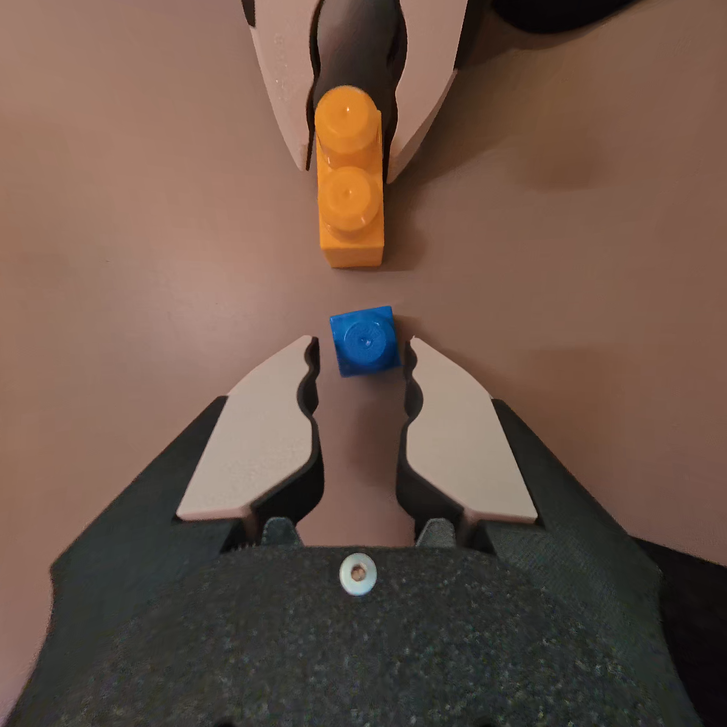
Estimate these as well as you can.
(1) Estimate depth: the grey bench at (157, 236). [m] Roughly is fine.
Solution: approximately 0.19 m
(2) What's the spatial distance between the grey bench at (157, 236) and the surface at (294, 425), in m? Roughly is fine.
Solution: approximately 0.18 m
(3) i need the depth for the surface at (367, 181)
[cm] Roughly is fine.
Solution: approximately 13 cm
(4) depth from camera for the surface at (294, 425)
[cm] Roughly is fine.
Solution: approximately 8 cm
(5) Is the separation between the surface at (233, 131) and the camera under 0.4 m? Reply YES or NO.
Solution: YES
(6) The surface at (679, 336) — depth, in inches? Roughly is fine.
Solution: approximately 7 in
